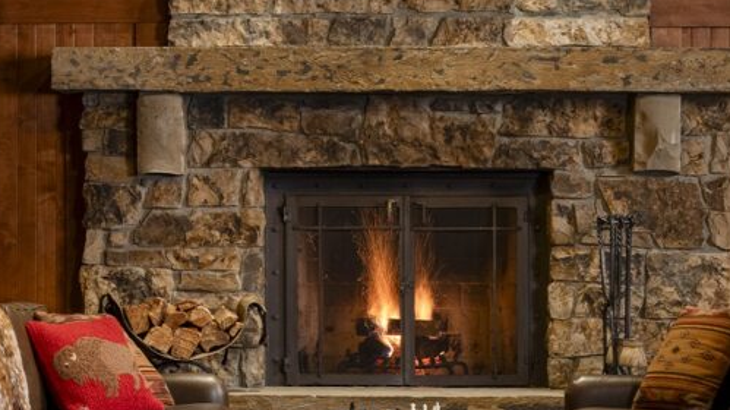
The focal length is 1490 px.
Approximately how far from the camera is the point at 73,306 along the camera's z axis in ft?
22.8

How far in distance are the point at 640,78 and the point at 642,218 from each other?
25.0 inches

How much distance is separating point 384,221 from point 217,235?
0.77 meters

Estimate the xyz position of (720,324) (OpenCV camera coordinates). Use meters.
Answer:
(1.34, 0.45, 5.55)

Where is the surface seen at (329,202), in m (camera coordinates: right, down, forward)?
(-0.16, -0.01, 6.89)

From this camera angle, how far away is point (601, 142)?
21.9 ft

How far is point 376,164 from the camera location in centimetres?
672

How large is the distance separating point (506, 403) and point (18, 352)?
7.36ft

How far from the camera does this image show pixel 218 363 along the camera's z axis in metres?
6.73

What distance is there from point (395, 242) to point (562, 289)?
0.80 meters

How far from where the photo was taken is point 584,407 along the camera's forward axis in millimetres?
5798

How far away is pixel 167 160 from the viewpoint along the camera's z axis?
264 inches

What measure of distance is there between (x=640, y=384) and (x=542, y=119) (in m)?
1.45

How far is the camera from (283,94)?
6.73 meters

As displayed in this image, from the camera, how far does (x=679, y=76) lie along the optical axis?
6519 mm

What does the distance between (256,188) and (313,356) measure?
829 mm

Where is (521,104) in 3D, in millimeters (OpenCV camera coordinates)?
(705, -451, 6675)

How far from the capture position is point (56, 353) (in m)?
5.39
